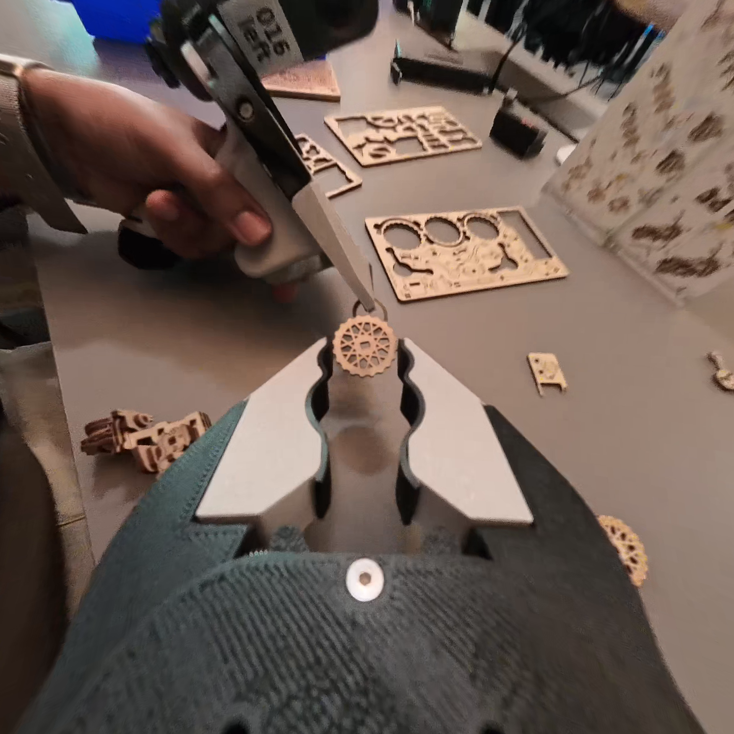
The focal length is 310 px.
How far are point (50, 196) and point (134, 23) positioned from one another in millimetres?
340

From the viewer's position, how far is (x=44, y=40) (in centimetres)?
33.0

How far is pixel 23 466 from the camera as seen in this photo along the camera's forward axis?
18.4cm

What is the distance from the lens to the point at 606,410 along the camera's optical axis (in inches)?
8.43

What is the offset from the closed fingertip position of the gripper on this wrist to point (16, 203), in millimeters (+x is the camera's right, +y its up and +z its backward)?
(-215, 86, -36)

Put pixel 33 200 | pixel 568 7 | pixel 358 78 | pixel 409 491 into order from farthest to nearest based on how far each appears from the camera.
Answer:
pixel 568 7 → pixel 358 78 → pixel 33 200 → pixel 409 491

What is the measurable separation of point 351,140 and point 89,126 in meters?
0.242

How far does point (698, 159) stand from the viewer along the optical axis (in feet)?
0.820

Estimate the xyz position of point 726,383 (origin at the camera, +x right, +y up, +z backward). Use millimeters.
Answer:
(277, -13, -237)

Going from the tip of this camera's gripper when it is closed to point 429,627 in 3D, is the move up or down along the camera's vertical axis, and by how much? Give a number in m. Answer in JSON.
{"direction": "down", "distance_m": 0.052}

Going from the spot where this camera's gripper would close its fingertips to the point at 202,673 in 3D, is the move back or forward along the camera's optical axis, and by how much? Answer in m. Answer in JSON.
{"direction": "back", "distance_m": 0.112}

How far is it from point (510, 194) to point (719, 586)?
0.344 meters

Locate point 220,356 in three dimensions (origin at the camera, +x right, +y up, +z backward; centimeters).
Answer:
(-9.0, 0.6, -18.9)

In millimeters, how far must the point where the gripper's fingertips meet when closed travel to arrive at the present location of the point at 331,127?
300

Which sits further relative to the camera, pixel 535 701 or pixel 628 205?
pixel 628 205

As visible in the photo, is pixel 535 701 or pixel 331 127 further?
pixel 331 127

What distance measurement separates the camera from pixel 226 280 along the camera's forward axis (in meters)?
0.217

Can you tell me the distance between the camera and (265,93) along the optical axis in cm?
14.8

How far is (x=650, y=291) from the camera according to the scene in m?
0.285

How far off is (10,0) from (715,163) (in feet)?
2.463

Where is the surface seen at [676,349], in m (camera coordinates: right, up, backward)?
(0.255, 0.014, -0.253)

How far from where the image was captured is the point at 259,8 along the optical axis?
15.5 centimetres

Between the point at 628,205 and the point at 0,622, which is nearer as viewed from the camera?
the point at 0,622

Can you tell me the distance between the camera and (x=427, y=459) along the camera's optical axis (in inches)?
2.96

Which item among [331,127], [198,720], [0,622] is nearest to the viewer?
[198,720]

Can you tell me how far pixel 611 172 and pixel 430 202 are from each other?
16.7 centimetres

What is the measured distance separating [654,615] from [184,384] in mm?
278
